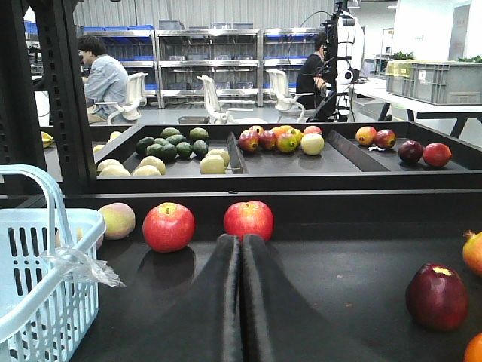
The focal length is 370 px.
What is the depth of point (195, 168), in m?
1.209
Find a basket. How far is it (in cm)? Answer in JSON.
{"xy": [49, 309], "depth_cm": 39.4}
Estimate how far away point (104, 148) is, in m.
1.201
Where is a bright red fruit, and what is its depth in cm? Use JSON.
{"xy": [169, 225], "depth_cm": 68.1}
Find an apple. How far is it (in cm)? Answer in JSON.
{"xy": [435, 293], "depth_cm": 48.3}
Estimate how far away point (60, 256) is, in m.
0.402
